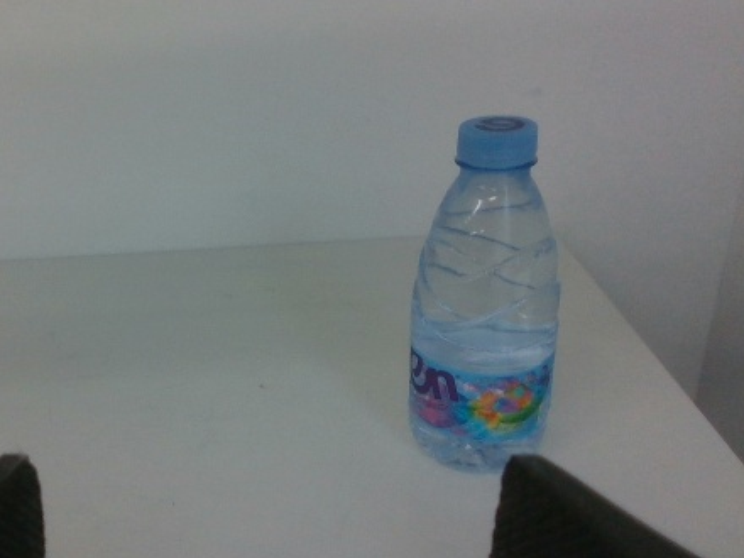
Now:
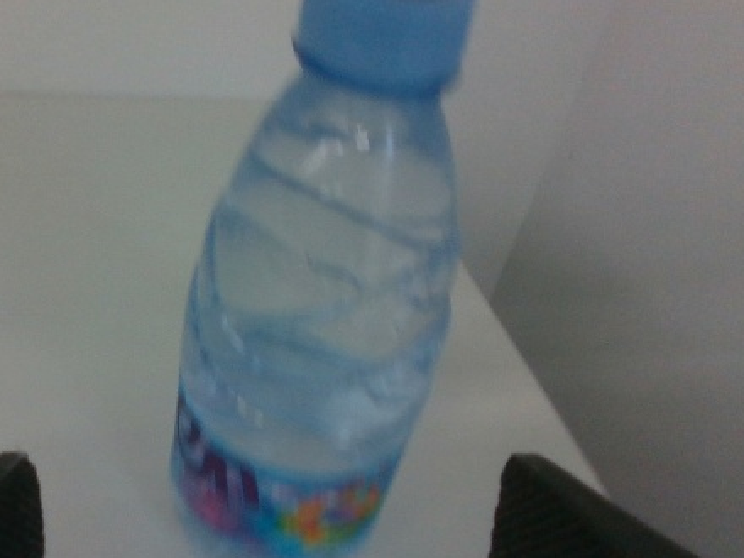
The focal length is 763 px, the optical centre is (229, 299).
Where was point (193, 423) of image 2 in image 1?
[418, 359]
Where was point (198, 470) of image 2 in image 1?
[422, 389]
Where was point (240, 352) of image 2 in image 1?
[438, 306]
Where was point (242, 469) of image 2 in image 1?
[446, 376]
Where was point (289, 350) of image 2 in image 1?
[462, 301]
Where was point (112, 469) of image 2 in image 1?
[375, 420]
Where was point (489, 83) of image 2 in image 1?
[651, 190]
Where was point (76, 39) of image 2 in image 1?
[335, 194]
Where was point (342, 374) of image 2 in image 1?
[491, 311]
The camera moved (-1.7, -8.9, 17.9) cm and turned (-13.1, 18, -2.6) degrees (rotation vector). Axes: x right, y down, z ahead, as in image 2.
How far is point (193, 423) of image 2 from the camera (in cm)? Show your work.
Match in image 1: (418, 359)
Lens distortion: small
Without the rotation = (418, 359) rotated by (13.1, -18, 2.6) degrees = (175, 186)
Disparity in y = 186 - 423 = -237 px
Pixels from centre = 186 - 299 = -113 px
Depth = (focal length * move down - pixels from centre * move ahead) / disparity = (763 * (-8.9) - (-113) * 17.9) / (-237) = (-6790.7 - (-2022.7)) / (-237) = -4768 / (-237) = 20.1 cm
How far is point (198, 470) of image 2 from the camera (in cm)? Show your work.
Match in image 1: (422, 389)
Lens distortion: small
Without the rotation = (422, 389) rotated by (13.1, -18, 2.6) degrees = (177, 215)
Disparity in y = 215 - 470 = -255 px
Pixels from centre = 215 - 299 = -84 px
Depth = (focal length * move down - pixels from centre * move ahead) / disparity = (763 * (-8.9) - (-84) * 17.9) / (-255) = (-6790.7 - (-1503.6)) / (-255) = -5287.1 / (-255) = 20.7 cm
